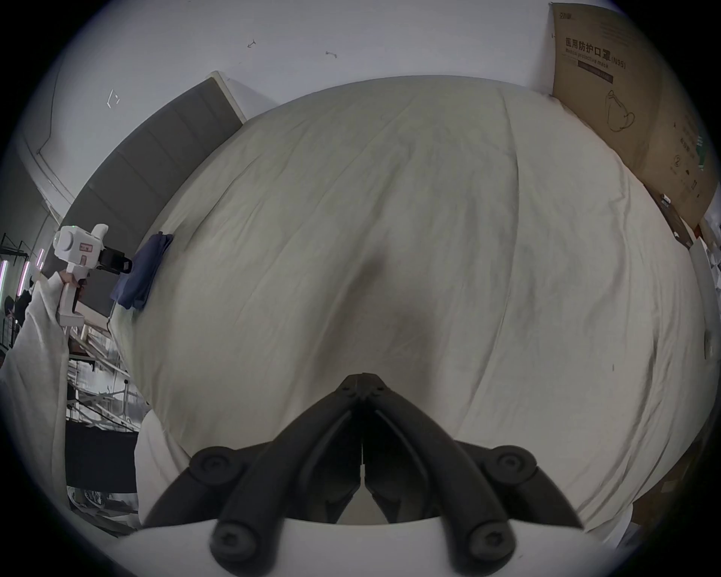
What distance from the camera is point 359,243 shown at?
0.20 metres

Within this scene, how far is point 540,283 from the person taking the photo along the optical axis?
0.14m

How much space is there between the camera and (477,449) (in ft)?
0.17

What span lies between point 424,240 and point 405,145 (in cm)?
18.5

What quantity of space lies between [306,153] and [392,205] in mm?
231

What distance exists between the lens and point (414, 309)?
0.16m

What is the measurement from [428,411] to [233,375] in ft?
0.57

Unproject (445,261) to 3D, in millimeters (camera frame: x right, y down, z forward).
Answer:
(72, -23, 169)

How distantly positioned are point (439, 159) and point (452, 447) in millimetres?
292

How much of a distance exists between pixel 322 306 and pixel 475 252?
0.462ft

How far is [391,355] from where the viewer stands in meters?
0.15

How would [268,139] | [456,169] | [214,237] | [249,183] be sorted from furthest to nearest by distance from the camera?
[268,139]
[249,183]
[214,237]
[456,169]

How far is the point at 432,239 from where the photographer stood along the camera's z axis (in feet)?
0.59

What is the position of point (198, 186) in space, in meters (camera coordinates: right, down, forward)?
(-0.477, -0.303, 0.463)

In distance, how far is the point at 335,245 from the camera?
0.21 meters

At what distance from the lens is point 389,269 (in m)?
0.18

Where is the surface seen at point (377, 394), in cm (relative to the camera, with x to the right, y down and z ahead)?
(0.7, 4.3, 8.0)

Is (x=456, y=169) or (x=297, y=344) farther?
(x=456, y=169)

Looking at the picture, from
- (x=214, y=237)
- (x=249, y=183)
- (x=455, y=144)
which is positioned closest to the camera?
(x=455, y=144)

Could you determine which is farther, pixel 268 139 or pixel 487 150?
pixel 268 139

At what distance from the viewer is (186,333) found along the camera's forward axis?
0.21 meters

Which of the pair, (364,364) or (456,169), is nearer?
(364,364)

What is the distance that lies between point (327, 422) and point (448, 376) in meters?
0.10
